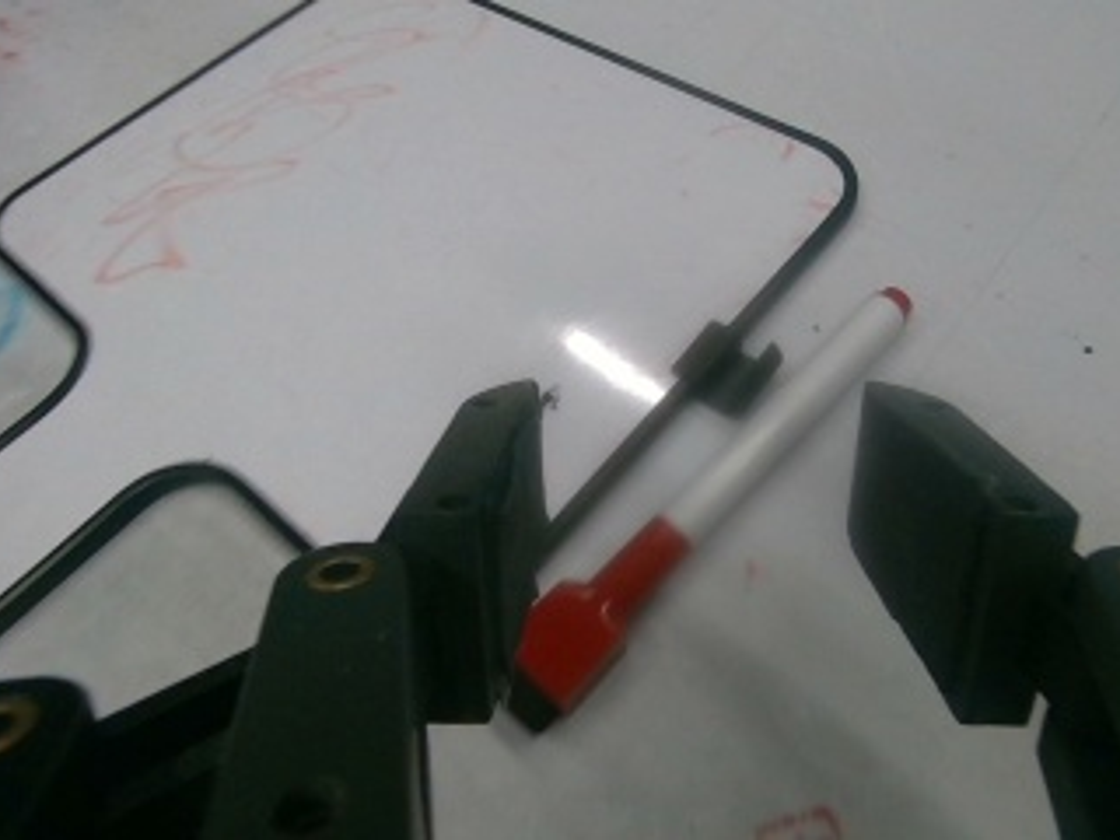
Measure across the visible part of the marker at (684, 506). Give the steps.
True span ≈ 11.1 cm
Edge pixels: (508, 710), (850, 316)
Span in pixels = √((850 - 508)² + (710 - 316)²) = 522 px
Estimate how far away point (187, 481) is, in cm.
16.8
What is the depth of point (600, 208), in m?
0.197
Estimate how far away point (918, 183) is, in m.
0.197
